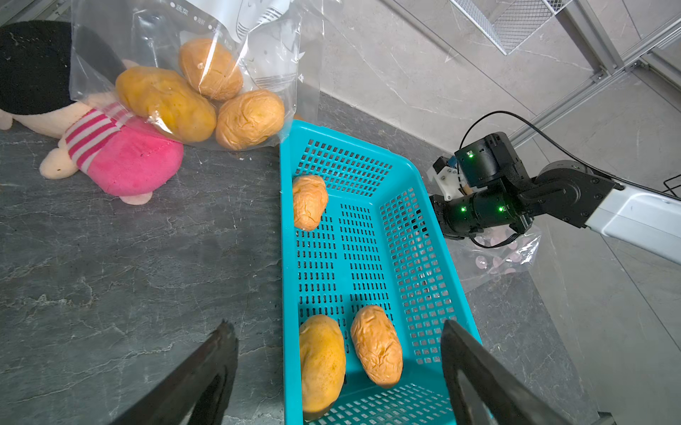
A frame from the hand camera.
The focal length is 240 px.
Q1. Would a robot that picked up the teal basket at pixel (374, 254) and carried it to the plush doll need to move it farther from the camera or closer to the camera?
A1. Closer

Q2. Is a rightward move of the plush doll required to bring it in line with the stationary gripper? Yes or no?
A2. Yes

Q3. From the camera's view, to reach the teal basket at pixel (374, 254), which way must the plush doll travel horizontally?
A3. Right

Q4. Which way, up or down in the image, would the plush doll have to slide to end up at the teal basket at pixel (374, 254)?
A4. Down

